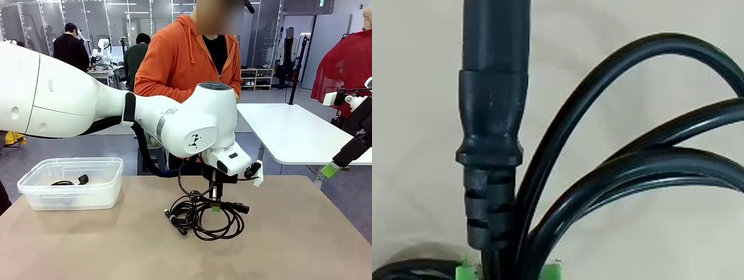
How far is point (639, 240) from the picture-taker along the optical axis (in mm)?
283

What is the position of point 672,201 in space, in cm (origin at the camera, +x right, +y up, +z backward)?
(6.3, -3.3, -27.5)

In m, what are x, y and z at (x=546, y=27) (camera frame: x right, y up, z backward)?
(-0.005, 0.056, -0.252)

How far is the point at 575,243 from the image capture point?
0.29 metres

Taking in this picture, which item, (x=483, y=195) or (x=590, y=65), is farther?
(x=590, y=65)

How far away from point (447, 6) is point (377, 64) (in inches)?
1.99

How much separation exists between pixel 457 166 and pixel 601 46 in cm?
10.0

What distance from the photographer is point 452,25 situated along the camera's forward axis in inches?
10.00

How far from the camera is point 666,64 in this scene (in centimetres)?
25.4

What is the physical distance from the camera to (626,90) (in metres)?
0.26

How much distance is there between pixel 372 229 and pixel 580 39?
6.49 inches

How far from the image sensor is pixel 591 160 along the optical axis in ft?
0.89

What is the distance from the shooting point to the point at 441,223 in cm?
28.8

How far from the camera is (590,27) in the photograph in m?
0.25

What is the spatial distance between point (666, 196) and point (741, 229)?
5.0cm

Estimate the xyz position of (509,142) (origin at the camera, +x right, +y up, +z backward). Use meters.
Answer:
(-0.011, -0.001, -0.118)

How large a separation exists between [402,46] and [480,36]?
0.530 feet

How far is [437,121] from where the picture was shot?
0.27 meters

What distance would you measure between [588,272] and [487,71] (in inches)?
8.01
